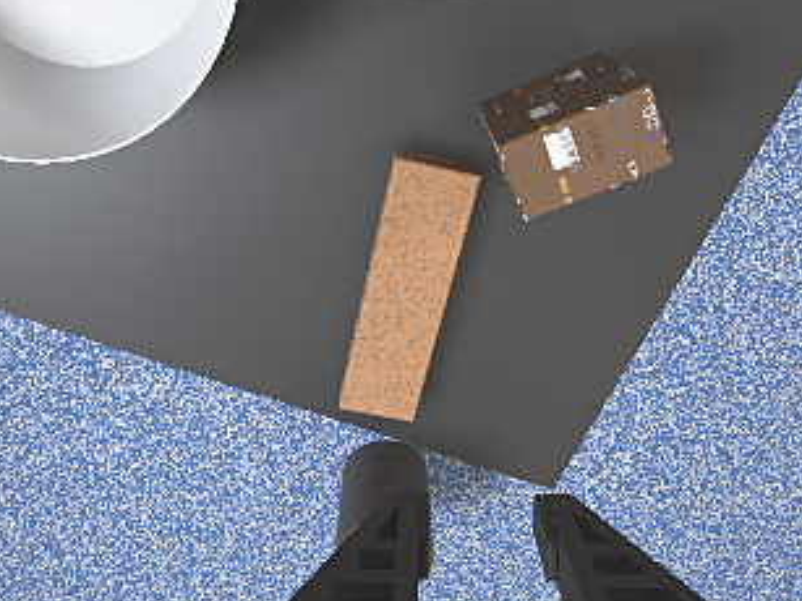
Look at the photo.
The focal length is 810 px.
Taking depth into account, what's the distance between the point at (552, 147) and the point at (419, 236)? about 0.091 metres
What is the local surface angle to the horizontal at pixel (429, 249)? about 0 degrees
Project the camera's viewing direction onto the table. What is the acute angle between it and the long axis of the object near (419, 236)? about 14 degrees
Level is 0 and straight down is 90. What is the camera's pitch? about 65 degrees
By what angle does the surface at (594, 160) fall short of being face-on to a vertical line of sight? about 0 degrees
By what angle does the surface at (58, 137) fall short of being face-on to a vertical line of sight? about 76 degrees
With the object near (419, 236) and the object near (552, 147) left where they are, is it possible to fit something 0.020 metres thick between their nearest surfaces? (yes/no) no
